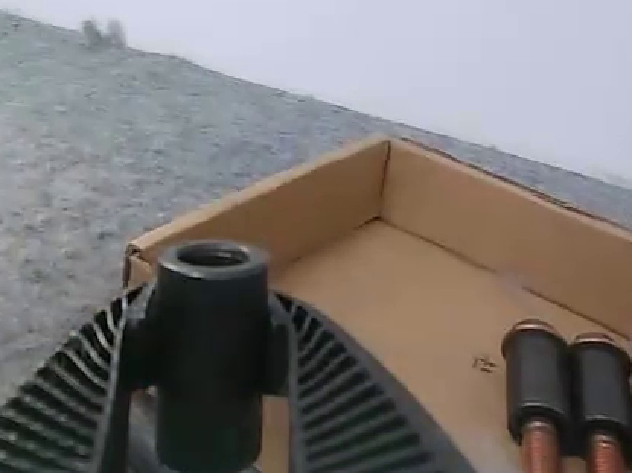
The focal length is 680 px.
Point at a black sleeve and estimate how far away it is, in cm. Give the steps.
Pixel: (204, 379)
Endpoints: (143, 359), (268, 359)
Size in the image = 268 − 143 = 125 px
Real size ≈ 2.2 cm
Distance from the camera = focal length × real size ÷ size in the image = 680 × 2.2 ÷ 125 = 12.0 cm
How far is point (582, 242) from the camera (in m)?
0.26
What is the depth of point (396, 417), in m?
0.09
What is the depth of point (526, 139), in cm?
41.3
